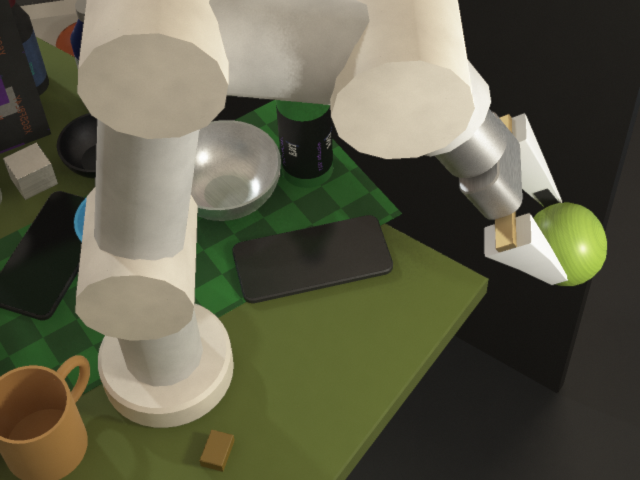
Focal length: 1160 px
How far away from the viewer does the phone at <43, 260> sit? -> ~1.21 m
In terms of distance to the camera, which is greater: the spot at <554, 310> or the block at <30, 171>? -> The spot at <554, 310>
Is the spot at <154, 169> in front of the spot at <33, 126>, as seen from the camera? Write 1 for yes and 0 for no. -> 1
